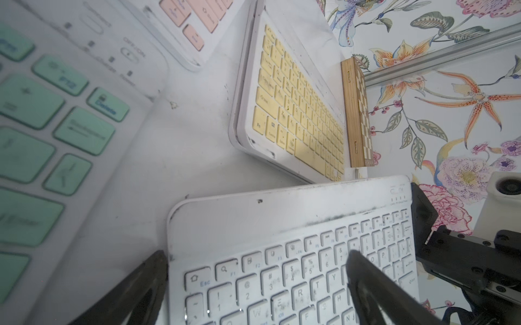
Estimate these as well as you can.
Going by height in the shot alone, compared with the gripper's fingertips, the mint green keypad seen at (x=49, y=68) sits higher.
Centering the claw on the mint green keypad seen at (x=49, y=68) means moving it 3.2in to the left and 3.4in up.
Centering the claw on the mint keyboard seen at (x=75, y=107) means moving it 3.0in to the left and 2.8in up.
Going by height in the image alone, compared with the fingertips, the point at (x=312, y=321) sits lower.
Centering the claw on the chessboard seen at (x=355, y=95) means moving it 8.7in to the right and 0.8in up.
